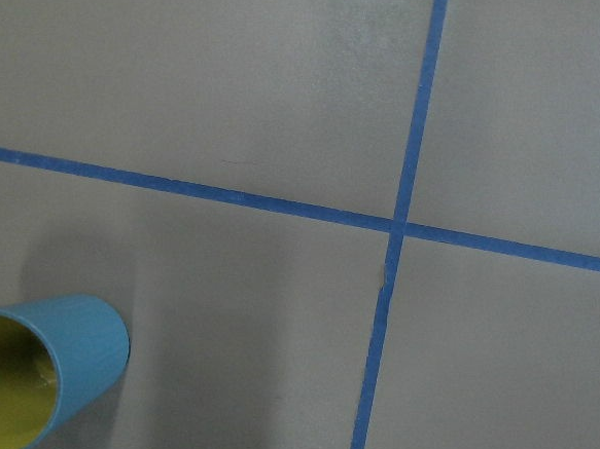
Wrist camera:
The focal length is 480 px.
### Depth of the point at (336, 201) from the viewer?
13.7 inches

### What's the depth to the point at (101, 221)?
14.0 inches

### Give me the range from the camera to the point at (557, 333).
13.3 inches

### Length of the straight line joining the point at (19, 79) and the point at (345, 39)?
9.6 inches

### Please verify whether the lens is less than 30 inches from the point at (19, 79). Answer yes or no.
yes

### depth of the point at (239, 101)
13.9 inches

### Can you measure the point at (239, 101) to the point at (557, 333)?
11.3 inches

